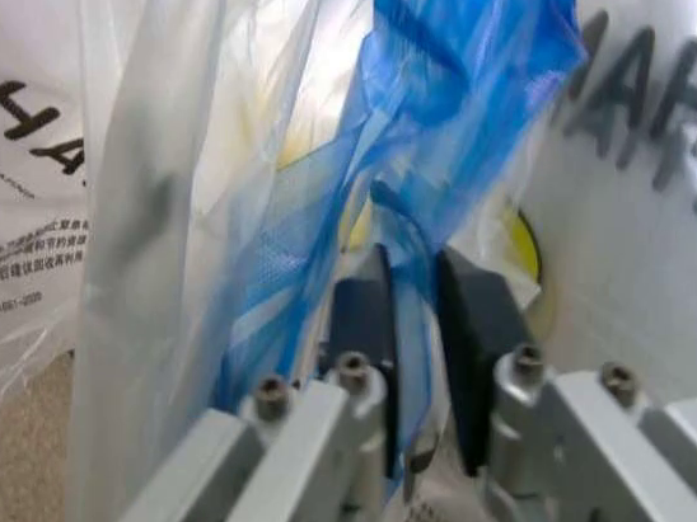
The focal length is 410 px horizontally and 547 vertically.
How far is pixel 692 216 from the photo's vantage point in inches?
6.07

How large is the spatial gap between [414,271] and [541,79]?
5.8 centimetres

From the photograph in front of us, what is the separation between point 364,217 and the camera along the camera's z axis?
13.2cm

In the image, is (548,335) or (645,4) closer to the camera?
(645,4)

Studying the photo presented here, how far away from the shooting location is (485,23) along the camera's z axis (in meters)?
0.120

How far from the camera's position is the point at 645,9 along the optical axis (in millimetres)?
164

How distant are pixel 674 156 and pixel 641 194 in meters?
0.015

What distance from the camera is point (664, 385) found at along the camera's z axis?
16.2 cm

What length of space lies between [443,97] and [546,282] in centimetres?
11.1

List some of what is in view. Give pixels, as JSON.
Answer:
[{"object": "bag", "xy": [154, 149]}]

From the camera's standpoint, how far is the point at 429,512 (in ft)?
0.770

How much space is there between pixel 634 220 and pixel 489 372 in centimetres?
12.7

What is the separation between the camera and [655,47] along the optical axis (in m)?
0.162

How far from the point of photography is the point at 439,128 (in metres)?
0.124

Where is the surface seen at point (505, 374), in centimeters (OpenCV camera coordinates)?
(3.2, 1.7, 8.2)

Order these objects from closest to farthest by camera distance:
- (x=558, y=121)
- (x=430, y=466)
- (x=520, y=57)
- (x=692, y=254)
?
1. (x=520, y=57)
2. (x=692, y=254)
3. (x=558, y=121)
4. (x=430, y=466)

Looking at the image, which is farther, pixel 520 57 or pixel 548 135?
pixel 548 135

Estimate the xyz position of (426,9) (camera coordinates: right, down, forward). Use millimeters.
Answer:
(23, -56, 123)
